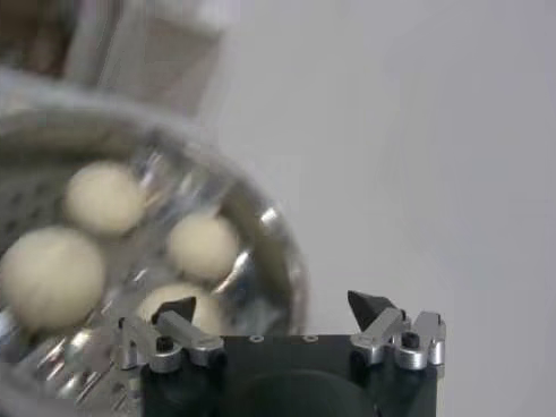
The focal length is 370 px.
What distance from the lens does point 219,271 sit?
1.246ft

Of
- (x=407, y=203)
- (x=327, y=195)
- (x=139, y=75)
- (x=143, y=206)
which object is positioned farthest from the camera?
(x=139, y=75)

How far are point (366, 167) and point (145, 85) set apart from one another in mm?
878

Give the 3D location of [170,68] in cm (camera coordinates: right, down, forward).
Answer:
(-30.6, -39.6, 104.7)

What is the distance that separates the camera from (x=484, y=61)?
0.464 metres

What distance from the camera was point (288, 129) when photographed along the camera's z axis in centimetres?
68.7

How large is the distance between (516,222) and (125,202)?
41.4cm

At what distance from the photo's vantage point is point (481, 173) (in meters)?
0.451

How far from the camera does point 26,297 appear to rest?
9.89 inches

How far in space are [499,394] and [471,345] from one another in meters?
0.054

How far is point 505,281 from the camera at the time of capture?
417 millimetres

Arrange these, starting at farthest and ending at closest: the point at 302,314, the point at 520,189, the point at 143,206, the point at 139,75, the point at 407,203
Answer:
1. the point at 139,75
2. the point at 407,203
3. the point at 520,189
4. the point at 143,206
5. the point at 302,314

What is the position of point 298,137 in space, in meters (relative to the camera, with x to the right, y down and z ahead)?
(0.035, -0.125, 0.669)

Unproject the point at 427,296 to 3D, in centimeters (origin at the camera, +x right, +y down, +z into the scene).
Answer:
(18.7, 11.0, 47.5)

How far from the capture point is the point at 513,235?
0.419 m

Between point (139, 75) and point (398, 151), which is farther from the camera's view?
point (139, 75)

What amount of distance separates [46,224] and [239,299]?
7.82 inches

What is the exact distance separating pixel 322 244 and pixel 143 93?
0.869 m

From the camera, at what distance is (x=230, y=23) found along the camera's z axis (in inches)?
33.31

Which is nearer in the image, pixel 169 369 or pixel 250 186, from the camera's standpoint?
pixel 169 369

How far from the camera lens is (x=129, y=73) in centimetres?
117.7

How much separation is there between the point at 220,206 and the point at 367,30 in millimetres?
371
